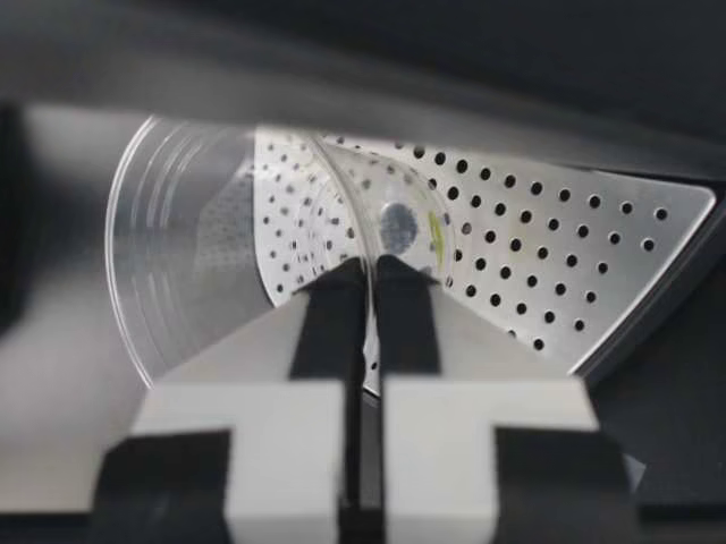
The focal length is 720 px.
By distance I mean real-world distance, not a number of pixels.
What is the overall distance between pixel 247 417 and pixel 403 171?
7.11 inches

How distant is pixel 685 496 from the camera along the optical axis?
208mm

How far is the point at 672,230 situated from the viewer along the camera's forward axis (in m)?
0.182

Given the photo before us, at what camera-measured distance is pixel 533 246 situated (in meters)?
0.208

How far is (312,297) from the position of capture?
0.317 ft

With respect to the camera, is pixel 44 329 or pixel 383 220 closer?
pixel 383 220

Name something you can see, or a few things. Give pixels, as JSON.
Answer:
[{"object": "cup wall", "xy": [216, 261]}]

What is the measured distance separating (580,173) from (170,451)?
0.163 m

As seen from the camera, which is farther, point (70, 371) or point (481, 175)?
point (70, 371)

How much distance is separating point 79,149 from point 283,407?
441 millimetres

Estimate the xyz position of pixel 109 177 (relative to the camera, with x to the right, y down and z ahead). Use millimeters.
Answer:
(-152, -64, 439)

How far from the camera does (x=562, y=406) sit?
0.219ft

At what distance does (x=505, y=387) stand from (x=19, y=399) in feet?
1.724

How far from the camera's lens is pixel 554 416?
0.216 ft

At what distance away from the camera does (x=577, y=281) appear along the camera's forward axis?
19.9cm

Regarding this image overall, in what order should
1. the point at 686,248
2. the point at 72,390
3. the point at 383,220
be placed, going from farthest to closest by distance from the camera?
the point at 72,390 > the point at 383,220 > the point at 686,248

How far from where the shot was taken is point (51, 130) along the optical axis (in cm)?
48.7

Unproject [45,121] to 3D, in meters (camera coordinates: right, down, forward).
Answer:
(-0.214, -0.110, 0.492)
